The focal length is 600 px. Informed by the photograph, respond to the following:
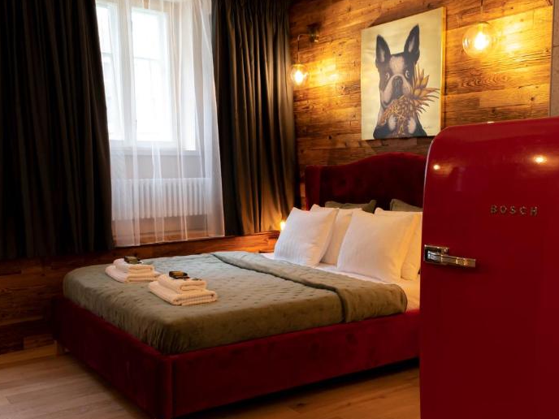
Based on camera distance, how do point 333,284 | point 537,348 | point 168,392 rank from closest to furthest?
point 537,348, point 168,392, point 333,284

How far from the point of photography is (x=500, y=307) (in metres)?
1.41

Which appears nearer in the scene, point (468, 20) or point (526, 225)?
point (526, 225)

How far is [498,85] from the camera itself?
3558mm

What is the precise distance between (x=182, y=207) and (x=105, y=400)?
1.85m

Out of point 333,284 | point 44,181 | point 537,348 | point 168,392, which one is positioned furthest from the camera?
point 44,181

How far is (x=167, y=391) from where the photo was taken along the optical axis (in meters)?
2.57

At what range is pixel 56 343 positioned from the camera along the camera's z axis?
13.0 feet

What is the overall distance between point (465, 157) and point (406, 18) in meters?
2.87

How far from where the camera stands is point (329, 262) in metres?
4.09

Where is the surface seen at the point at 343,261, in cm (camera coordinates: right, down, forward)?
(40, 33, 377)

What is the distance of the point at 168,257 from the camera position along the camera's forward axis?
4.33 metres

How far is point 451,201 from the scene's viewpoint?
5.10 feet

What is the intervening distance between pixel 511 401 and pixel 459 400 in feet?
0.54

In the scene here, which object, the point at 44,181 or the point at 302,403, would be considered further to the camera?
the point at 44,181

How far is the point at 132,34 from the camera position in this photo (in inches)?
175

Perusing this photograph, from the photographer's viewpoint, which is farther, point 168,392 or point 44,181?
point 44,181

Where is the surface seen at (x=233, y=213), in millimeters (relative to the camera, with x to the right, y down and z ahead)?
(-366, 37, 4895)

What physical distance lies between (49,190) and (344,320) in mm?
2143

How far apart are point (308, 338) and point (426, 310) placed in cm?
140

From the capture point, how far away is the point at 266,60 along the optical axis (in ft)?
16.5

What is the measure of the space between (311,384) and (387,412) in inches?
21.2

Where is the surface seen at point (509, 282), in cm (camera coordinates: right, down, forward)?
(54, 17, 139)
